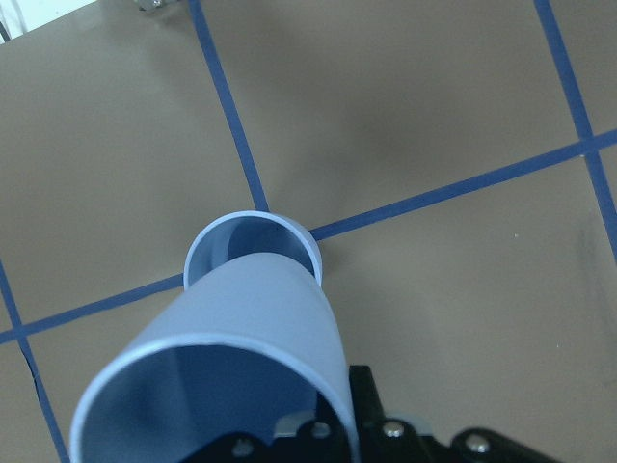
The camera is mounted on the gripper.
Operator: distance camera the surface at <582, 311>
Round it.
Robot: Roughly 33 cm
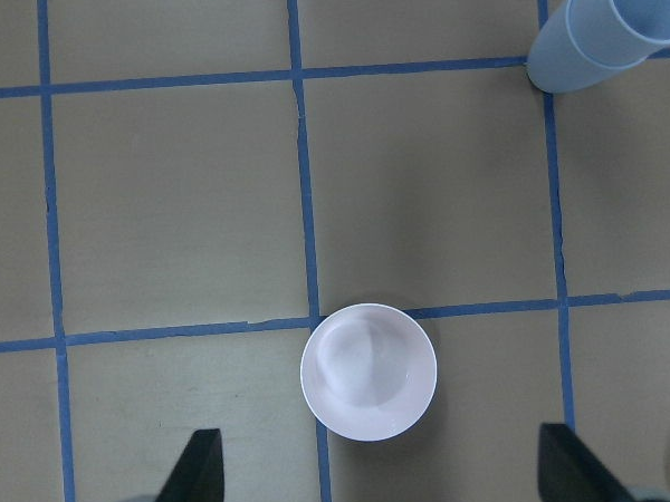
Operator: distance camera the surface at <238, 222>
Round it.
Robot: Roughly 50 cm
